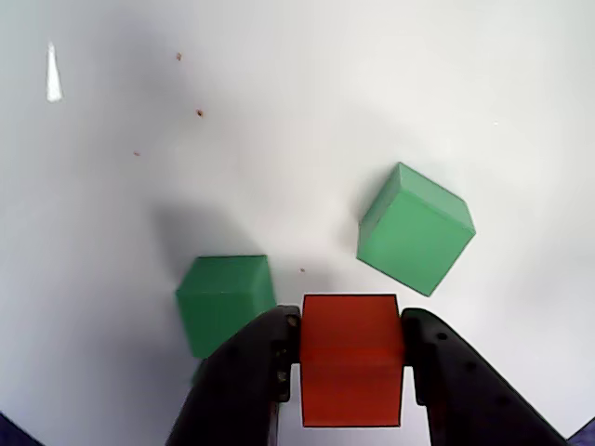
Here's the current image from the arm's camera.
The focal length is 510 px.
- Depth to the spot at pixel [357, 262], please. In cm, please.
- Approximately 15.5 cm
- Is distance camera to the spot at pixel [266, 177] smaller than 10 cm? True or false?
- False
- Is the spot at pixel [195, 150] less than 6.1 cm out from the lens? True or false?
- False
